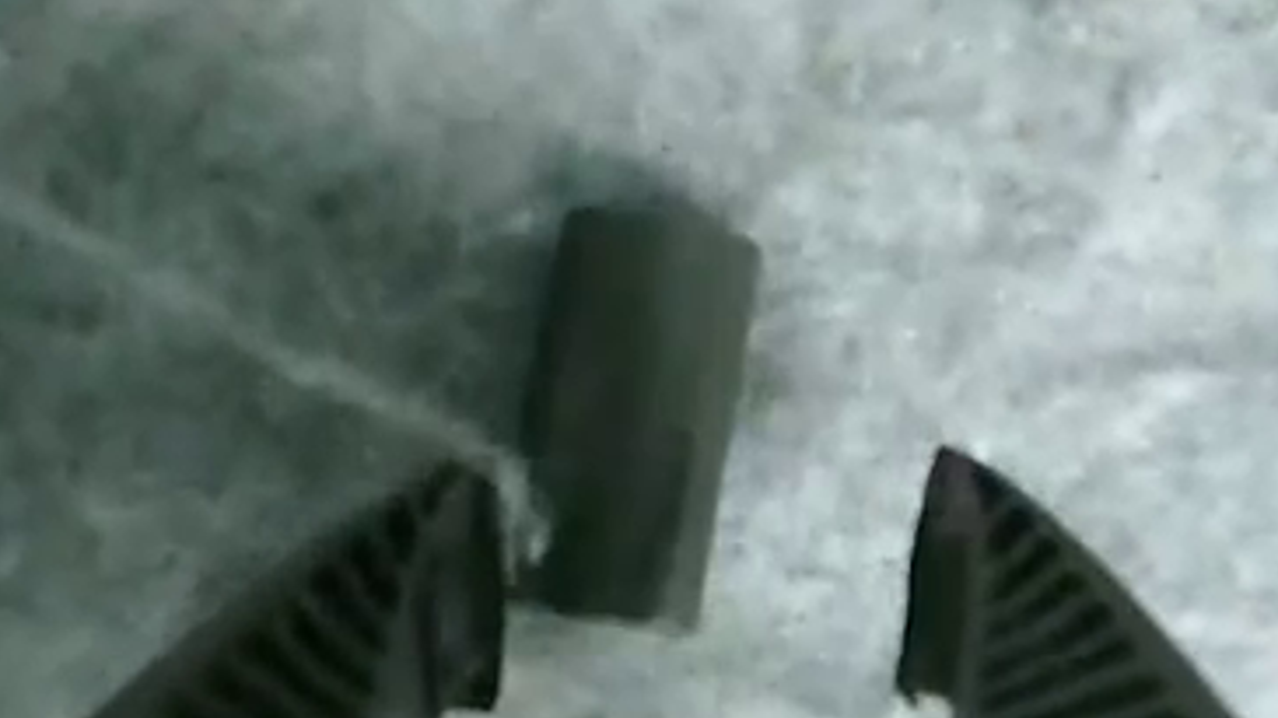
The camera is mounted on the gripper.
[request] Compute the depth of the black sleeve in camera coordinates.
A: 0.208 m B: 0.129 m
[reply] B: 0.129 m
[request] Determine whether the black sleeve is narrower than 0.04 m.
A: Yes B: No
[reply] A: Yes
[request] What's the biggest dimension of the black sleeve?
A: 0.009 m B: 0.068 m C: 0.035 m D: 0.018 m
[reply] C: 0.035 m
